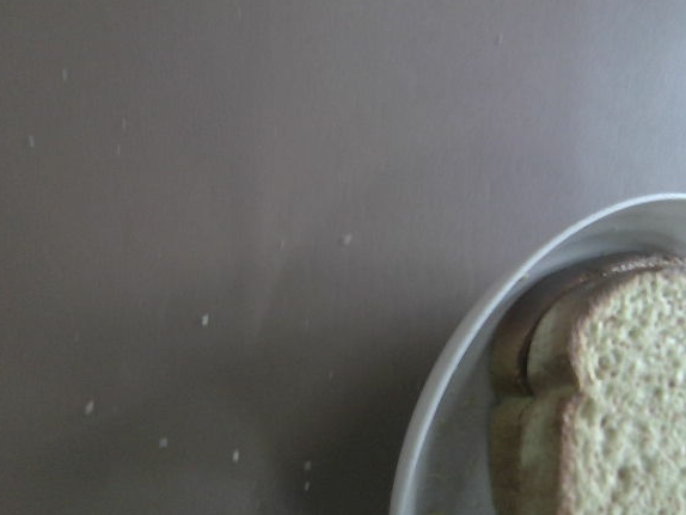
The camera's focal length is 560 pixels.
> Which has the lower depth value, the spot at pixel [66, 333] or the spot at pixel [296, 66]?
Options: the spot at pixel [296, 66] | the spot at pixel [66, 333]
the spot at pixel [66, 333]
> quick q: the spot at pixel [207, 326] under 84 millimeters from the cam?
Options: Yes | No
No
> What is the depth value of the spot at pixel [319, 488]?
Options: 178 millimeters | 127 millimeters
178 millimeters
> How much deeper does the spot at pixel [672, 87] sit in the image than the spot at pixel [337, 461]?
Options: 97 millimeters | 54 millimeters
54 millimeters
> does the spot at pixel [299, 390] exceed 70 millimeters in distance from the camera
Options: No | Yes
Yes
